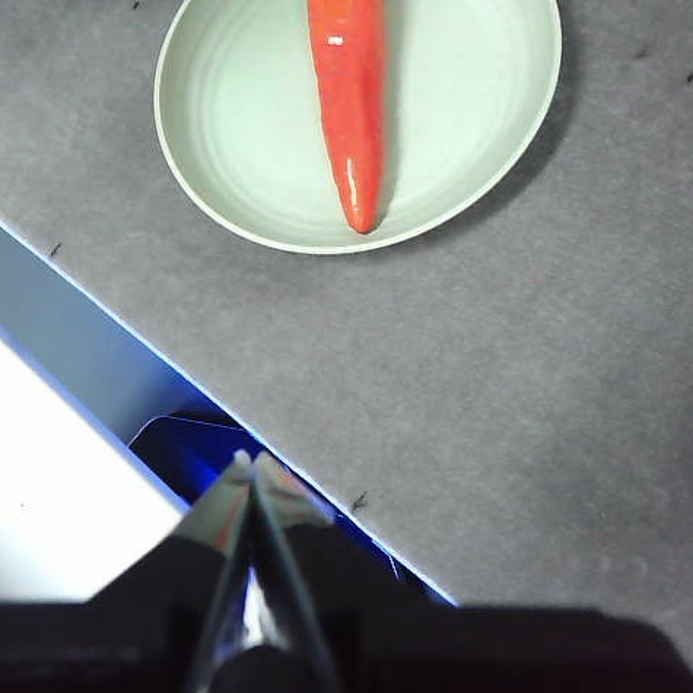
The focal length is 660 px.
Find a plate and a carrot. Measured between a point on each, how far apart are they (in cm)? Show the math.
Plate: pixel (473, 64), depth ~ 32.9 cm
Carrot: pixel (347, 28), depth ~ 31.6 cm
Offset across the image ~ 6.5 cm
Depth offset = 32.9 - 31.6 = 1.3 cm
Distance = sqrt(offset across the image**2 + depth offset**2) = sqrt(6.5**2 + 1.3**2) = 6.6 cm
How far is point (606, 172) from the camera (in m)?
0.304
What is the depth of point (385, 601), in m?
0.078
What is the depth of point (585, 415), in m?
0.284
